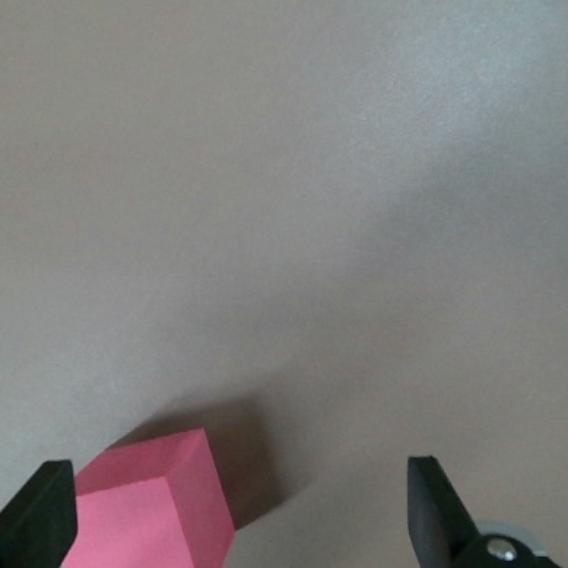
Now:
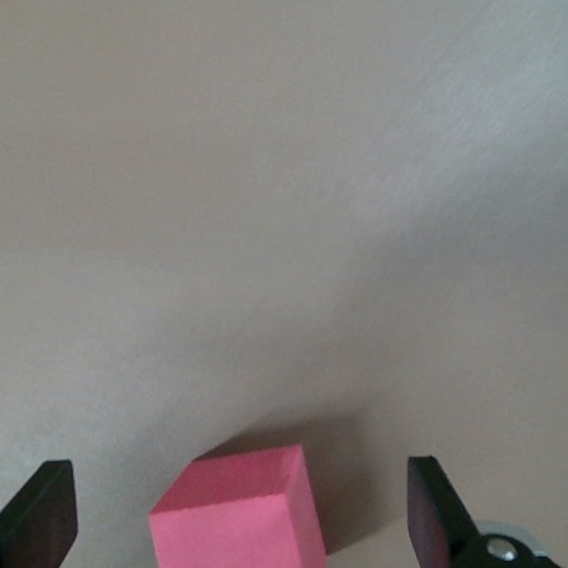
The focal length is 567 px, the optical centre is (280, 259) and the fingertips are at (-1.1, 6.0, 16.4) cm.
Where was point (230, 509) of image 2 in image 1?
[119, 494]
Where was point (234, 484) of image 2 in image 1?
[131, 470]
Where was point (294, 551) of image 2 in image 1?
[178, 528]
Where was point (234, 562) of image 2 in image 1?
[127, 543]
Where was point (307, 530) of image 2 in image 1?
[203, 509]
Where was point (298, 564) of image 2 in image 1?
[182, 539]
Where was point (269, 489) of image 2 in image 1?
[156, 474]
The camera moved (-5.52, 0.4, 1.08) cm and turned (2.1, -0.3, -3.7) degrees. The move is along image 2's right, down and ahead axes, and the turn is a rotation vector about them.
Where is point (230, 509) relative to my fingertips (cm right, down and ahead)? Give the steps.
In image 1: (119, 494)
Lens distortion: small
Without the rotation = (119, 494) rotated by (-2.1, 0.3, 3.7) degrees = (104, 507)
Parallax in x = 104 - 230 = -126 px
Pixels from centre = 104 - 280 = -176 px
Depth = (focal length × move right - pixels from centre × move ahead) / parallax = (567 × (-5.52) - (-176) × 1.08) / (-126) = (-3129.84 - (-190.08)) / (-126) = -2939.76 / (-126) = 23.3 cm
Right of the camera = (x - centre x) × depth / focal length = (230 - 280) × 23.3 / 567 = -2.1 cm
Down from the camera = (y - centre y) × depth / focal length = (509 - 259) × 23.3 / 567 = 10.3 cm
Offset = (right, down, depth) - fingertips = (-2.1, 10.3, 23.3) - (-1.1, 6.0, 16.4) = (-1.0, 4.3, 6.9) cm
Would the fingertips close on that exact spot? no
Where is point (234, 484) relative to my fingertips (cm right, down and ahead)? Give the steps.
In image 1: (131, 470)
Lens distortion: small
Without the rotation = (131, 470) rotated by (-2.1, 0.3, 3.7) degrees = (118, 483)
Parallax in x = 118 - 234 = -116 px
Pixels from centre = 118 - 280 = -162 px
Depth = (focal length × move right - pixels from centre × move ahead) / parallax = (567 × (-5.52) - (-162) × 1.08) / (-116) = (-3129.84 - (-174.96)) / (-116) = -2954.88 / (-116) = 25.5 cm
Right of the camera = (x - centre x) × depth / focal length = (234 - 280) × 25.5 / 567 = -2.1 cm
Down from the camera = (y - centre y) × depth / focal length = (484 - 259) × 25.5 / 567 = 10.1 cm
Offset = (right, down, depth) - fingertips = (-2.1, 10.1, 25.5) - (-1.1, 6.0, 16.4) = (-1.0, 4.1, 9.1) cm
Would the fingertips close on that exact spot? no
